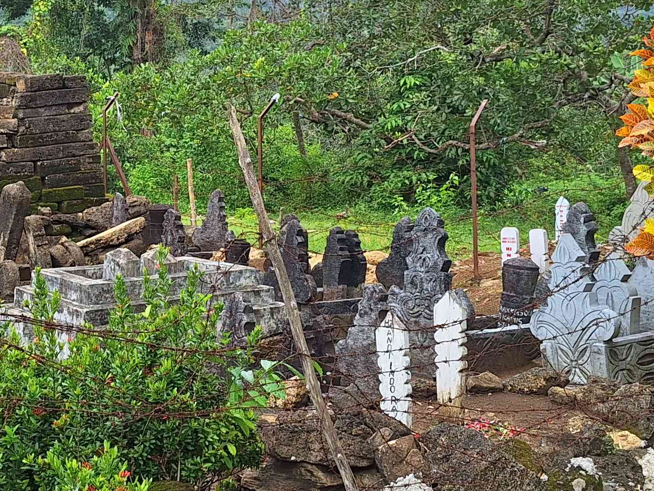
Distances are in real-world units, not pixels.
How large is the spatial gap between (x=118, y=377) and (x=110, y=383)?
1.5 inches

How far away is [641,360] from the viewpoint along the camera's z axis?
6.11 m

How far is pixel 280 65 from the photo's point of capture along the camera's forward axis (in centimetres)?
1479

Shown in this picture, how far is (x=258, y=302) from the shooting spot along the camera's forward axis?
6.61m

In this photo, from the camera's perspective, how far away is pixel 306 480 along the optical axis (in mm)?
3876

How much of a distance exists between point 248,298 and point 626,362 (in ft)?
7.21

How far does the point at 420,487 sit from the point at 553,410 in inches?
68.3

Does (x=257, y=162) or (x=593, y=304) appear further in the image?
(x=257, y=162)

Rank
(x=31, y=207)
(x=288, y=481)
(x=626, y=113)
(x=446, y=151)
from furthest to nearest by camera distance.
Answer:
1. (x=446, y=151)
2. (x=31, y=207)
3. (x=626, y=113)
4. (x=288, y=481)

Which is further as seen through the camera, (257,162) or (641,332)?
(257,162)

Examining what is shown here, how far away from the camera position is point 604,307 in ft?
20.1

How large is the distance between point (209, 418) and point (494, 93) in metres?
11.1

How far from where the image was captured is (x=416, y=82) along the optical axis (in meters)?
14.4

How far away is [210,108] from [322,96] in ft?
5.57

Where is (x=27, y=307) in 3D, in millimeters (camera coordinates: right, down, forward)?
(-1279, 266, 4384)

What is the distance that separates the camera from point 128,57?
20.9 meters

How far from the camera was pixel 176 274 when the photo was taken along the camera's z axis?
248 inches

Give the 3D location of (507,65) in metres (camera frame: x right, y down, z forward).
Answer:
(2.22, -2.26, 13.50)

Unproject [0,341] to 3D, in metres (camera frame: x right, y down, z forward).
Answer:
(-1.12, 0.33, 3.52)

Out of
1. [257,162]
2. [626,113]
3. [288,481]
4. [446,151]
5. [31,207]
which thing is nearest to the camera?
[288,481]

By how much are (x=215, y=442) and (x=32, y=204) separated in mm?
6618

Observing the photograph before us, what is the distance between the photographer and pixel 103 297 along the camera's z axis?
5.77 metres

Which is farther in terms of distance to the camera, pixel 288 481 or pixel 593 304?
pixel 593 304
